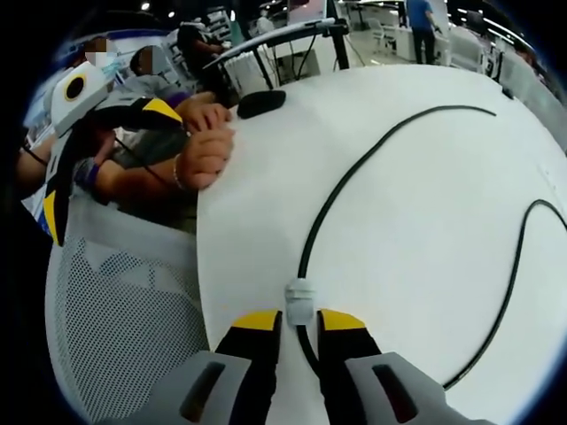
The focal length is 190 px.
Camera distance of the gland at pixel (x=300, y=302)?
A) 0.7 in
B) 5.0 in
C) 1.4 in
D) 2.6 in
B
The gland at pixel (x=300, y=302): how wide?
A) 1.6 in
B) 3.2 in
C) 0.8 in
C
